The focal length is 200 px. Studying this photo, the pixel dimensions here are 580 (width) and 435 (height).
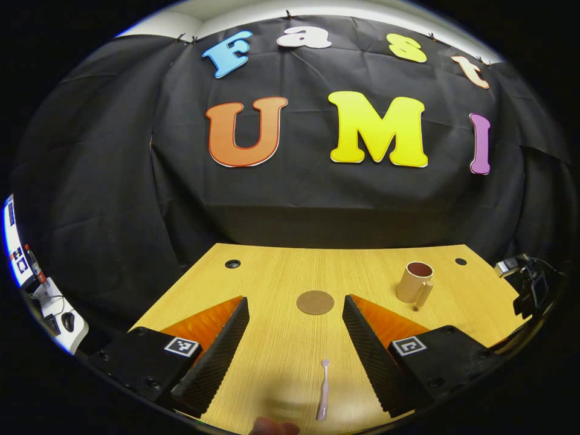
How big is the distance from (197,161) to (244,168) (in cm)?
16.8

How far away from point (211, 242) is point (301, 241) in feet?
1.06

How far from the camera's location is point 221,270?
1.529ft

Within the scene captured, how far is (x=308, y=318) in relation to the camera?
31.7cm

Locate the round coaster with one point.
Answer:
(315, 302)

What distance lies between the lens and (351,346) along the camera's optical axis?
0.793 ft

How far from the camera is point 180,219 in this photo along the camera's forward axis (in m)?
0.59

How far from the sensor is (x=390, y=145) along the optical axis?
45.7 cm

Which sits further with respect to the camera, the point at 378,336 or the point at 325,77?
the point at 325,77

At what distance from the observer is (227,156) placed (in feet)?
1.74

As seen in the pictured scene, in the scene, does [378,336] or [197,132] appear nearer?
[378,336]

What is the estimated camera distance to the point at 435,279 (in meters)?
0.37

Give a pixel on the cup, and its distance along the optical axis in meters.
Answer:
(415, 282), 0.301 meters

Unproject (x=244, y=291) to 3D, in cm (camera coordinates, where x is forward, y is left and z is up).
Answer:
(39.5, 10.5, -18.9)

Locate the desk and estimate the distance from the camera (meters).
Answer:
(277, 356), 0.232 meters

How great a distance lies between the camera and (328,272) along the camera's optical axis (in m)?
0.46

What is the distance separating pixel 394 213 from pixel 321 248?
256 mm

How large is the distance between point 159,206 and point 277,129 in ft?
1.59

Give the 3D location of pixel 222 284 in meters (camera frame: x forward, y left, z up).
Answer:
(0.413, 0.164, -0.181)

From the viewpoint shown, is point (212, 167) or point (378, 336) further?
point (212, 167)

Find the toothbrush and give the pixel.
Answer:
(325,389)
